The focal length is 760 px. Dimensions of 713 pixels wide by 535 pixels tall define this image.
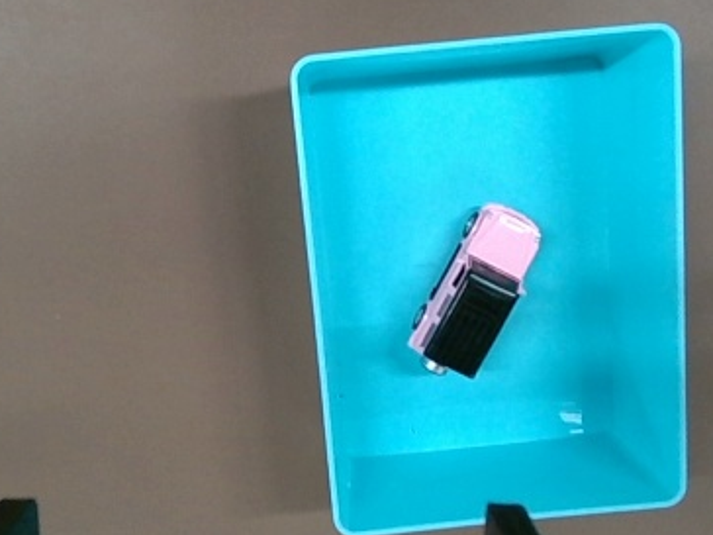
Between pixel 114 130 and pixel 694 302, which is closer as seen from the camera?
pixel 114 130

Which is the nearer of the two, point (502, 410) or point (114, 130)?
point (114, 130)

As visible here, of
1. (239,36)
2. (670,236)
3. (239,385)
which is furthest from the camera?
(239,385)

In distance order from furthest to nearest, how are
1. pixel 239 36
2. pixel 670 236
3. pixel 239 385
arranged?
1. pixel 239 385
2. pixel 239 36
3. pixel 670 236

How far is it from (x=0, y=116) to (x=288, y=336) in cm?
27.4

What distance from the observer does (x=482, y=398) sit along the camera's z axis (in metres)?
0.614

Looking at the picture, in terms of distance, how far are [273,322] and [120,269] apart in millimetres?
125

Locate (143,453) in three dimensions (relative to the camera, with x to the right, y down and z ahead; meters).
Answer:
(-0.171, 0.150, 0.606)

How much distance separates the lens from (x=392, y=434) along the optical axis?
616 millimetres

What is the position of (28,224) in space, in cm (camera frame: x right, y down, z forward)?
(-25.1, -3.3, 56.7)

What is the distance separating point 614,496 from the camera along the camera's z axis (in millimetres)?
539

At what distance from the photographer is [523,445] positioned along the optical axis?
2.024ft

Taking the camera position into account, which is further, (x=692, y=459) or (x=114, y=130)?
(x=692, y=459)

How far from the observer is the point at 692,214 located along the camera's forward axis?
59.7cm

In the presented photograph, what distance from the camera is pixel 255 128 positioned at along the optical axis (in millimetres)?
565

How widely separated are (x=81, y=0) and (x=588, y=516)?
569 mm

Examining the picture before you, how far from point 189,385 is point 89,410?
0.083 meters

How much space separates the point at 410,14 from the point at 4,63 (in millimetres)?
303

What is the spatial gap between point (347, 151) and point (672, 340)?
26.2cm

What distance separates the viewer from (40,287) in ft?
1.890

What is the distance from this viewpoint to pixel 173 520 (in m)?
0.618

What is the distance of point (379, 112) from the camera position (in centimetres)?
56.7

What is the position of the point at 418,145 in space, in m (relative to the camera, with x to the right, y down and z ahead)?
(0.046, -0.092, 0.574)
